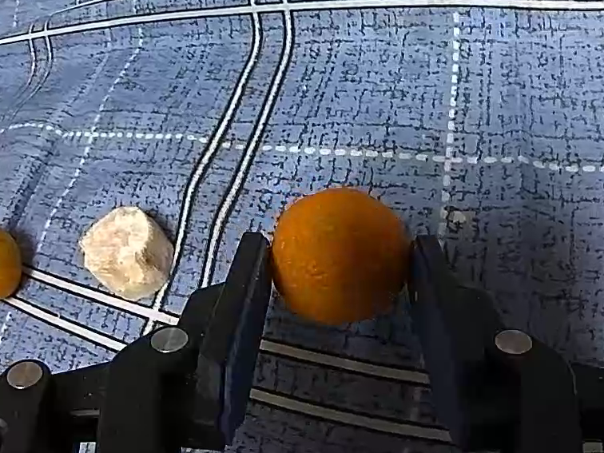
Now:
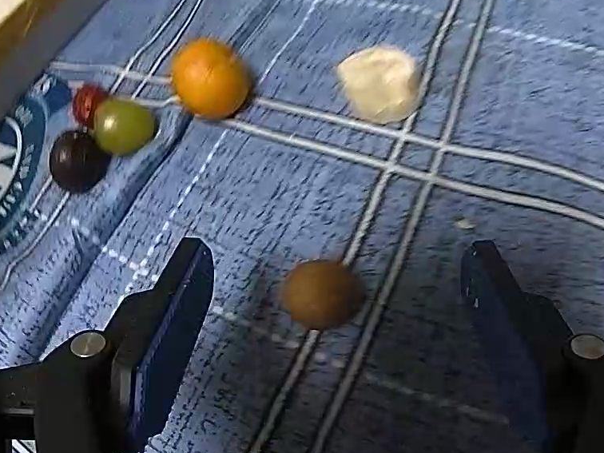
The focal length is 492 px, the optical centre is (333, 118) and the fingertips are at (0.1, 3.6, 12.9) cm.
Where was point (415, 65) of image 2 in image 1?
[160, 226]
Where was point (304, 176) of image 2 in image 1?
[68, 366]
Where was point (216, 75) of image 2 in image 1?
out of view
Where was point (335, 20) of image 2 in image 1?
[103, 164]
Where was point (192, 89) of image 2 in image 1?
out of view
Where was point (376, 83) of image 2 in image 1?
[112, 262]
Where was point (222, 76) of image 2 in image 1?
out of view
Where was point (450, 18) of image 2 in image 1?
[216, 143]
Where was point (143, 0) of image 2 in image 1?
out of view
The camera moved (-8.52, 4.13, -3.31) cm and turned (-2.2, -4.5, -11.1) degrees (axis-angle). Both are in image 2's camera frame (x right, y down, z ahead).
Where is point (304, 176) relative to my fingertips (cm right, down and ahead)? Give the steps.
Match in image 1: (68, 366)
Lens distortion: too large to triangulate
Depth by eye ≈ 18.0 cm
Right of the camera = (x − centre x) × depth ÷ focal length = (304 − 333) × 18.0 ÷ 492 = -1.1 cm
Down from the camera = (y − centre y) × depth ÷ focal length = (176 − 118) × 18.0 ÷ 492 = 2.1 cm
From the fingertips = (right, down, depth) − fingertips = (-1.1, 2.1, 18.0) − (0.1, 3.6, 12.9) = (-1.2, -1.5, 5.1) cm
Between the fingers? no
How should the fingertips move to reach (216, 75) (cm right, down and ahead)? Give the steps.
Match in image 1: out of view, so can't triangulate
Depth by eye ≈ 18.9 cm
Right of the camera = (x − centre x) × depth ÷ focal length = (216 − 333) × 18.9 ÷ 492 = -4.5 cm
Down from the camera = (y − centre y) × depth ÷ focal length = (75 − 118) × 18.9 ÷ 492 = -1.7 cm
From the fingertips = (right, down, depth) − fingertips = (-4.5, -1.7, 18.9) − (0.1, 3.6, 12.9) = (-4.6, -5.3, 6.0) cm
Between the fingers? no
